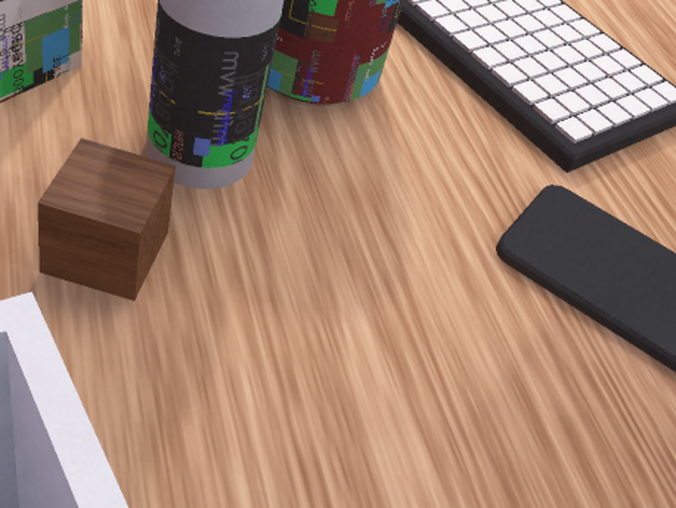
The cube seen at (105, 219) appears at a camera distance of 37.2 cm.
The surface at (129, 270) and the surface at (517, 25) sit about 34.1 cm from each other.
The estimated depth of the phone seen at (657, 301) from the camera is 46.2 cm.
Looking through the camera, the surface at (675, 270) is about 48.0 cm away.
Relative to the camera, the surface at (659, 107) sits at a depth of 57.1 cm.
